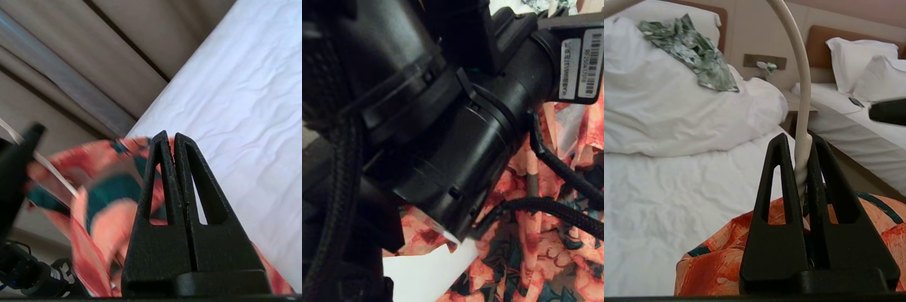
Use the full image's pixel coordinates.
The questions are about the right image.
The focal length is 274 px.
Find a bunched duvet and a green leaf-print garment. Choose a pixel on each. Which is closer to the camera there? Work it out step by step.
Bunched duvet: at (630, 105), depth ~ 83.3 cm
Green leaf-print garment: at (692, 50), depth ~ 92.0 cm
Compare the depths: 83.3 < 92.0
Answer: bunched duvet
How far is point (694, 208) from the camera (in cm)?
70.9
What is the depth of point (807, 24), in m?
1.97
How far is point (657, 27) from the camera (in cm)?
93.0
